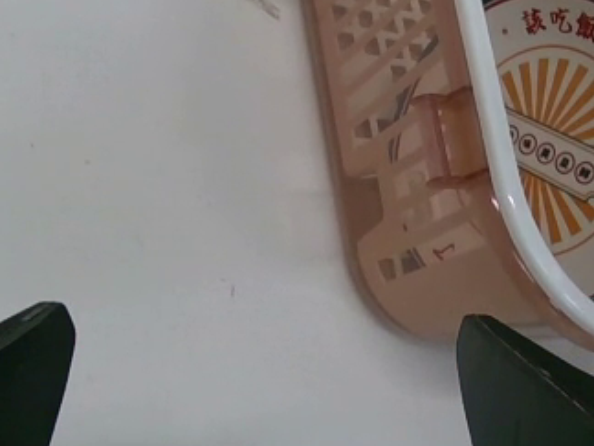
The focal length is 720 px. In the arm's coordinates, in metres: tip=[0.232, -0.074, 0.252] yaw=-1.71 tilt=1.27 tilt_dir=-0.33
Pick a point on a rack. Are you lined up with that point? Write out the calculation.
Rack: at (440, 235)
Spot straight below the gripper: (12, 415)
Gap right in the picture: about 0.187 m
Gap up in the picture: about 0.096 m
Picture right, in the arm's axes = (cos(yaw), sin(yaw)) = (cos(-1.71), sin(-1.71)) = (-0.139, -0.990)
Picture up, in the arm's axes = (-sin(yaw), cos(yaw)) = (0.990, -0.139)
Move = gap right * picture right + gap up * picture up = 0.187 * (-0.139, -0.990) + 0.096 * (0.990, -0.139) = (0.069, -0.198) m
Target = tip + move = (0.232, -0.074) + (0.069, -0.198) = (0.301, -0.272) m
Length of the move = sqrt(0.069^2 + (-0.198)^2) = 0.210 m
Lined up (within 0.02 m)? 0.210 >= 0.02, so no
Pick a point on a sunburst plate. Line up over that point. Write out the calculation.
Sunburst plate: at (565, 144)
Spot straight below the gripper: (12, 415)
Gap right in the picture: about 0.253 m
Gap up in the picture: about 0.154 m
Picture right, in the arm's axes = (cos(yaw), sin(yaw)) = (cos(-1.71), sin(-1.71)) = (-0.139, -0.990)
Picture up, in the arm's axes = (-sin(yaw), cos(yaw)) = (0.990, -0.139)
Move = gap right * picture right + gap up * picture up = 0.253 * (-0.139, -0.990) + 0.154 * (0.990, -0.139) = (0.117, -0.272) m
Target = tip + move = (0.232, -0.074) + (0.117, -0.272) = (0.349, -0.346) m
Length of the move = sqrt(0.117^2 + (-0.272)^2) = 0.296 m
Lined up already (within 0.02 m)? 0.296 >= 0.02, so no
